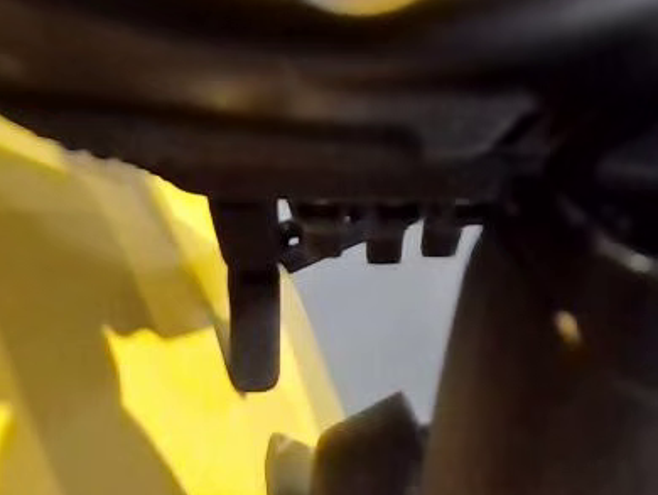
<question>Tell me the distance between the camera and point (582, 490).
1: 48 mm 2: 100 mm</question>
<answer>1</answer>
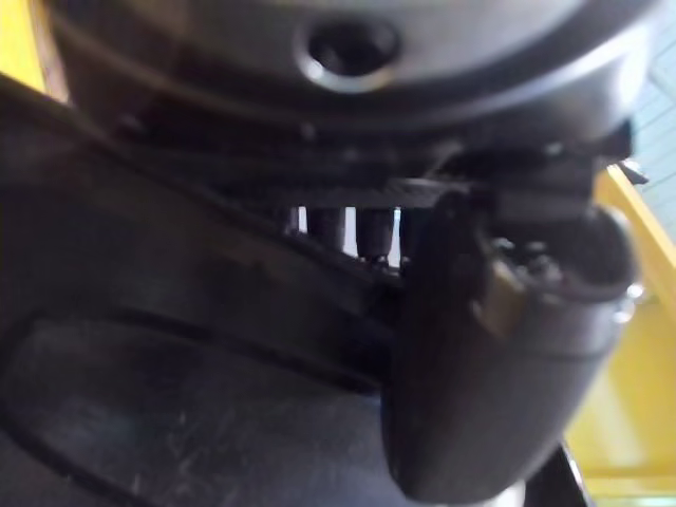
<question>Tell me the distance between the camera and point (172, 326).
1: 82 mm 2: 153 mm</question>
<answer>1</answer>
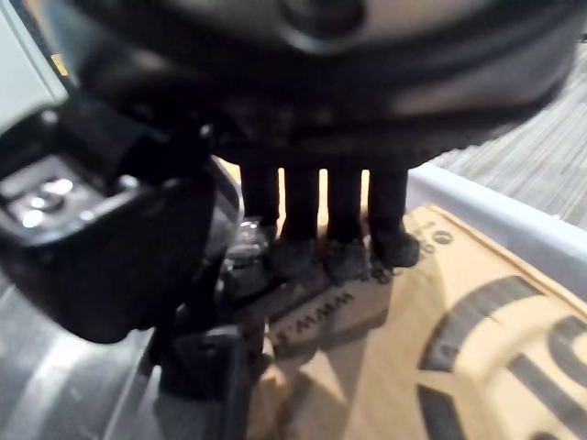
<question>Tell me the distance between the camera and point (103, 322).
1: 18 mm 2: 64 mm 3: 34 mm</question>
<answer>2</answer>
